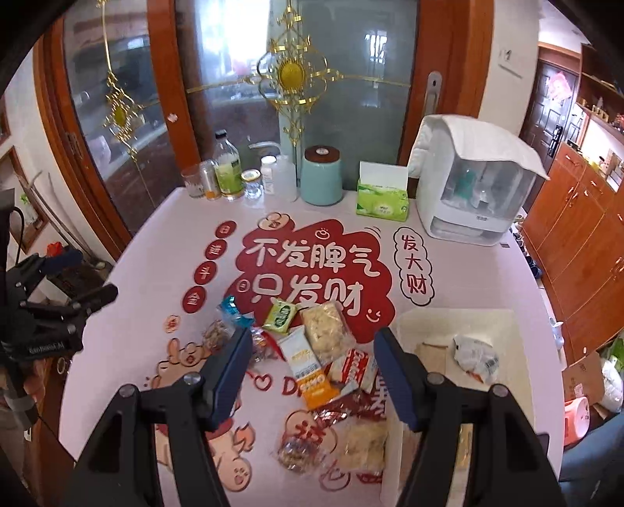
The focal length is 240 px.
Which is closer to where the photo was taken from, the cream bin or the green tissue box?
Between the green tissue box and the cream bin, the nearer to the camera turns out to be the cream bin.
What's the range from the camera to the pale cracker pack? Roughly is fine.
The estimated depth of the pale cracker pack from the camera is 36 cm.
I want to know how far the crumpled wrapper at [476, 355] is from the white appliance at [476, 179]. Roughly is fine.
A straight line from the crumpled wrapper to the white appliance would be 36 cm long.
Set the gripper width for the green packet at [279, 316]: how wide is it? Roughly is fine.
The green packet at [279, 316] is roughly 4 cm across.
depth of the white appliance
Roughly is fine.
The distance between the camera and the white appliance comes out to 40 cm.
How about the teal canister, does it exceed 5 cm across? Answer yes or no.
Yes.
